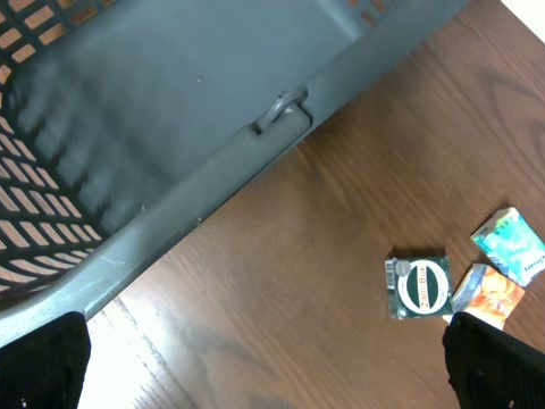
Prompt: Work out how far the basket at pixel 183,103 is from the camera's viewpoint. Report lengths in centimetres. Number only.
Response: 40.4

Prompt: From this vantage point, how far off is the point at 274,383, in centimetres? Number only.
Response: 37.9

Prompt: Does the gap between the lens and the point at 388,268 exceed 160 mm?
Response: yes

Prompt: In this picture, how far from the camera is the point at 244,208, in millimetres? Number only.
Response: 403

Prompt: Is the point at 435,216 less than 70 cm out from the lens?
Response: yes

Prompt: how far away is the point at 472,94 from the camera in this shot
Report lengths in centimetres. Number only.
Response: 45.9

